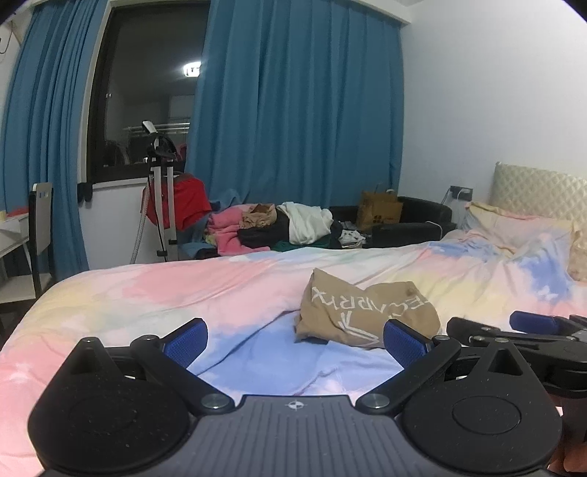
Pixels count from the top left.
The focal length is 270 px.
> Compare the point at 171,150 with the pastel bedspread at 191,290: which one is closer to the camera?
the pastel bedspread at 191,290
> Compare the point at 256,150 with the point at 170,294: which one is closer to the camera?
the point at 170,294
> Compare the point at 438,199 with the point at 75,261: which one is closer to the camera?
the point at 75,261
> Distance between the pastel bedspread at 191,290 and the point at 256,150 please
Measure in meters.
1.30 meters
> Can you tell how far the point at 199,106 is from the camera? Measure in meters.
1.40 meters
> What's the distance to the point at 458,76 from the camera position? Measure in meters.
1.28 meters
